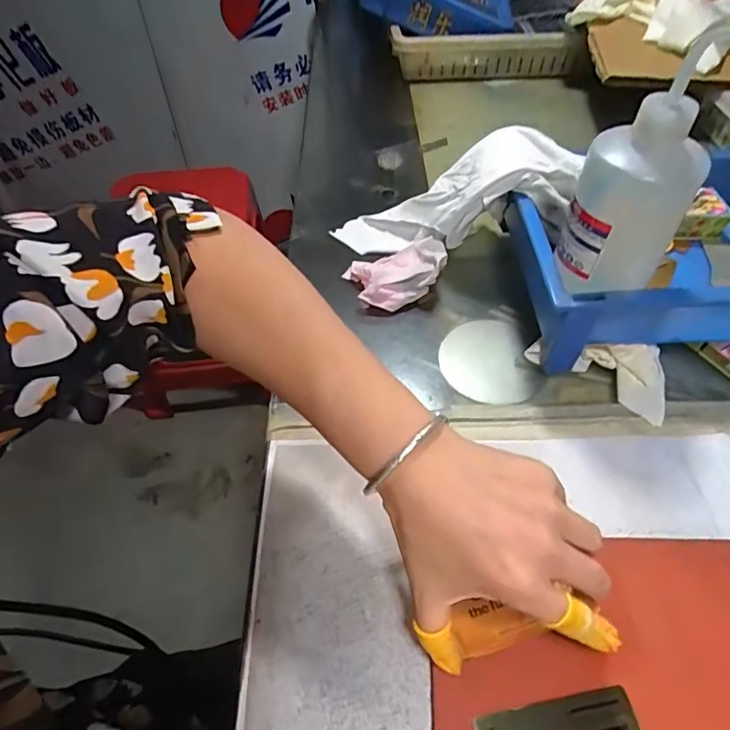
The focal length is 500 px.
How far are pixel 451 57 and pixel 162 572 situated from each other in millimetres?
1177

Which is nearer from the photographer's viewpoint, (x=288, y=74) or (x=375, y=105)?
(x=375, y=105)

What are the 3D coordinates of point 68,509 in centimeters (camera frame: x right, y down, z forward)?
(-64.0, 31.2, 108.1)

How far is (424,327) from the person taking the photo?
1.505 feet

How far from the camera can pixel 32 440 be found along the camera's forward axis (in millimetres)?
1227

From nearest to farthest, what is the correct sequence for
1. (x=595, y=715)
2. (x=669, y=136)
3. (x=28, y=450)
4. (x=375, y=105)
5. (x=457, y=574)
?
1. (x=457, y=574)
2. (x=595, y=715)
3. (x=669, y=136)
4. (x=375, y=105)
5. (x=28, y=450)

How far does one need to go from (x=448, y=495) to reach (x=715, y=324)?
286mm

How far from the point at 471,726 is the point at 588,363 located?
0.283 meters

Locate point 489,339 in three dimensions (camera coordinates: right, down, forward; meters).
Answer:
(0.115, -0.024, 0.462)

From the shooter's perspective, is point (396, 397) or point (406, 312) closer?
point (396, 397)

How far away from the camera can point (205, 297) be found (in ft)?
0.859

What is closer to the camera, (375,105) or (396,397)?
(396,397)

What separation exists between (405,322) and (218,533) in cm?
90.9

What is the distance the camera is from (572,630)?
0.783ft

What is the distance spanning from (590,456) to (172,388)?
3.653 feet

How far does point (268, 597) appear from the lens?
305 millimetres

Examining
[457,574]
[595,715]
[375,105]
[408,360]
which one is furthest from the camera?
[375,105]

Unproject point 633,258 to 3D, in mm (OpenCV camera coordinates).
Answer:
(187, -74, 347)

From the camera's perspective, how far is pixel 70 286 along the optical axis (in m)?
0.210

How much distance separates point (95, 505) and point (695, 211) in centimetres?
120.9

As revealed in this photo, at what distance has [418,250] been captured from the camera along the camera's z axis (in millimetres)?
476

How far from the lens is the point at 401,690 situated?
0.278m

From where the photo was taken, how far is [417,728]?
26.6 centimetres
